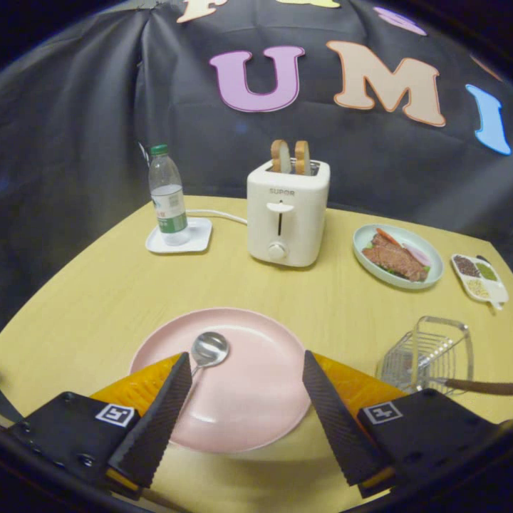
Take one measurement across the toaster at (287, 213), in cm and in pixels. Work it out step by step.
Physical size ≈ 12.2 cm
Edges: (247, 212), (324, 214)
Size in pixels = √((324 - 247)² + (214 - 212)²) = 77 px
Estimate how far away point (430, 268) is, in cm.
37.2
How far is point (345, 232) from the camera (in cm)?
51.2
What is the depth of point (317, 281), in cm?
38.6
